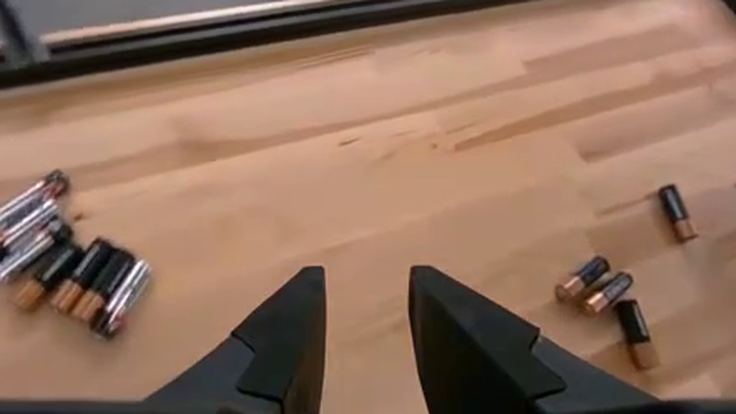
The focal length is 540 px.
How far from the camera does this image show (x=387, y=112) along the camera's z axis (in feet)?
1.446

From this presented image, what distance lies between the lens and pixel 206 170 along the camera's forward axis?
1.218 feet

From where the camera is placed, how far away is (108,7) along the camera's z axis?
147.2 cm

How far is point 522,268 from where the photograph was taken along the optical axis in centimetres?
40.9

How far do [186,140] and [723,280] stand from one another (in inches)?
17.30

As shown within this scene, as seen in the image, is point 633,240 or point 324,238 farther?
point 633,240

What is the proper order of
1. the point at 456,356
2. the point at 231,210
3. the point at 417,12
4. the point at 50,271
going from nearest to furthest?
the point at 456,356, the point at 50,271, the point at 231,210, the point at 417,12

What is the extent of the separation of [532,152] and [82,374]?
0.374 meters

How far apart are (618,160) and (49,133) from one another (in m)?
0.458

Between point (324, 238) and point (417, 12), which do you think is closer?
point (324, 238)

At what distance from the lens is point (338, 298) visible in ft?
1.173

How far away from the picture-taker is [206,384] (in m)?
0.060

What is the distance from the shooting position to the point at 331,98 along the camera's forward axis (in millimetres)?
430

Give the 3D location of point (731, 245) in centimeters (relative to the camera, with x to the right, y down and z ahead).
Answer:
(30.7, 3.2, 47.9)

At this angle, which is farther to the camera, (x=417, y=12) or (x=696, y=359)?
(x=417, y=12)

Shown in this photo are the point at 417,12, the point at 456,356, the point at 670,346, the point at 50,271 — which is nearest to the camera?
the point at 456,356

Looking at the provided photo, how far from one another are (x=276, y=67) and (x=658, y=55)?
0.402 metres

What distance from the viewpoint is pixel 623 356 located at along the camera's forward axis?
15.72 inches

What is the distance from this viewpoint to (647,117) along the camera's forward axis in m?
0.525

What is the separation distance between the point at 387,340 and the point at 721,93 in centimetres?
45.8

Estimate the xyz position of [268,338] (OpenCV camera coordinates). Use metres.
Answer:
(-0.014, 0.018, 0.072)

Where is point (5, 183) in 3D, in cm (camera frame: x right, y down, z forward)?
(-23.3, -1.5, 32.6)

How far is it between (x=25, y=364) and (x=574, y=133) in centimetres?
45.0
